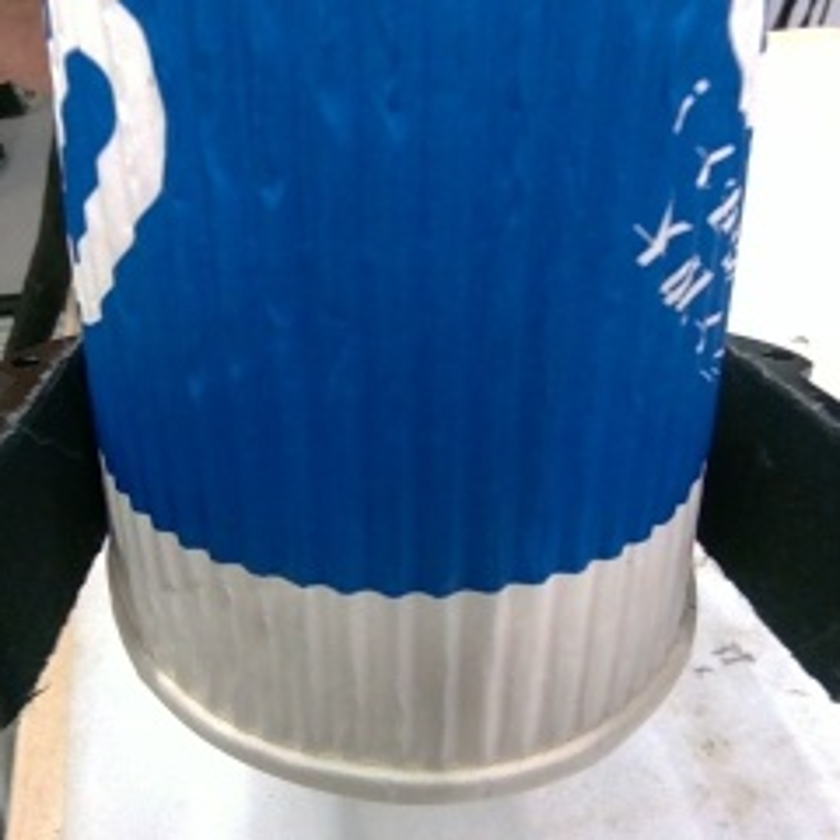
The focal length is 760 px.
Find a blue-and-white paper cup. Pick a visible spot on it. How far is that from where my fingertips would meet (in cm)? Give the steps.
Where the fingertips would meet: pixel (392, 477), depth: about 11.2 cm
Blue-and-white paper cup: pixel (407, 194), depth: about 5.9 cm
Forward = object depth - fingertip depth = 5.9 - 11.2 = -5.3 cm
Right of the fingertips: about -0.3 cm
Down from the fingertips: about -2.6 cm
Total distance = sqrt(forward^2 + right^2 + down^2) = sqrt((-5.3)^2 + (-0.3)^2 + (-2.6)^2) = 5.9 cm
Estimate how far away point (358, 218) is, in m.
0.061
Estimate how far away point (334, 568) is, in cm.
7.4
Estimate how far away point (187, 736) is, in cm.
17.7
